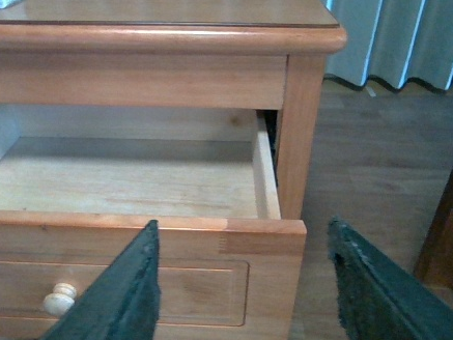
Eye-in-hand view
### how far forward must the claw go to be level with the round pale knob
Around 0.131 meters.

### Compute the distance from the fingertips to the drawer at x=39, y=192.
Around 0.444 meters.

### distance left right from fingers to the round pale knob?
0.118 meters to the left.

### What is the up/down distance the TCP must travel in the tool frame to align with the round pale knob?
0.193 meters down.

